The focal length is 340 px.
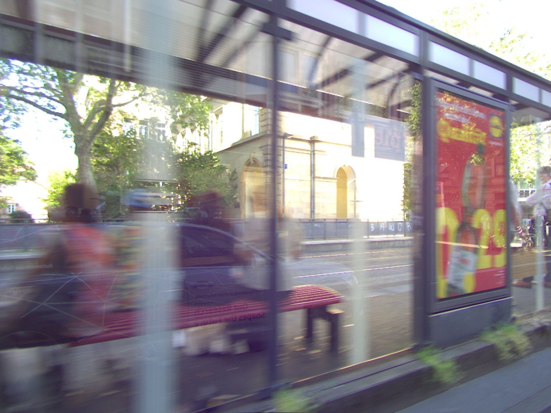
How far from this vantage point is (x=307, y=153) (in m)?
22.7

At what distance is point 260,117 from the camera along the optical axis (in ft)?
6.81

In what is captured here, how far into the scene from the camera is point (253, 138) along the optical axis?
22342 millimetres

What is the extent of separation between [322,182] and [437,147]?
20.4 meters

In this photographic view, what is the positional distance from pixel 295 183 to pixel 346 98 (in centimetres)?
1997

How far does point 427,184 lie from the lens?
9.18ft

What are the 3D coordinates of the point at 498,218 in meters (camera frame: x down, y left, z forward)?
(0.11, -2.19, 3.34)

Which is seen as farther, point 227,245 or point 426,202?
point 426,202

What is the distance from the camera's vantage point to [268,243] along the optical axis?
2.28m

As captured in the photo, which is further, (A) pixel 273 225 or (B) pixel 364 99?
(B) pixel 364 99

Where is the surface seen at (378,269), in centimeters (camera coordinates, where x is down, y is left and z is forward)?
(150, -252, 834)

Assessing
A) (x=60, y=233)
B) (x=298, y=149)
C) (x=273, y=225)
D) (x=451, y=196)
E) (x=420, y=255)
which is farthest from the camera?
(x=298, y=149)

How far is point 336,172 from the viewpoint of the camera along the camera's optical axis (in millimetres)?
28292

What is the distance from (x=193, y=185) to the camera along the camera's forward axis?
212cm

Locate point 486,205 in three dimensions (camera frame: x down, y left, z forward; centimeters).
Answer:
(0, -202, 326)

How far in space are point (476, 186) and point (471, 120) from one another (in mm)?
586

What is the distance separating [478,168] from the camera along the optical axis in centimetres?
320

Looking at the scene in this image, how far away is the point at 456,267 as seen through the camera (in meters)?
2.94

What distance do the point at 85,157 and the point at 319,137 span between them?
13.8 m

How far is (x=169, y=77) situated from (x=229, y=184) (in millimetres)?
22566

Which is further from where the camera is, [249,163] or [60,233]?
[249,163]

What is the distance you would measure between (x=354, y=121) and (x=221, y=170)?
75.4 feet

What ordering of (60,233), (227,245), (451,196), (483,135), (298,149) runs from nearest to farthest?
(60,233), (227,245), (451,196), (483,135), (298,149)
